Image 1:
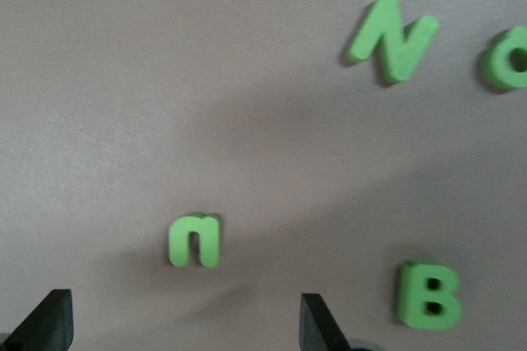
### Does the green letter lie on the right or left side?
Right.

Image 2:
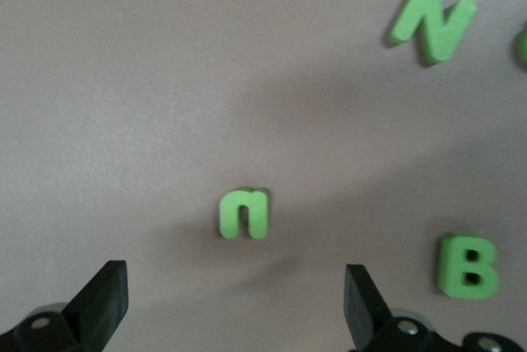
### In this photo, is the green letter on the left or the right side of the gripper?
Right.

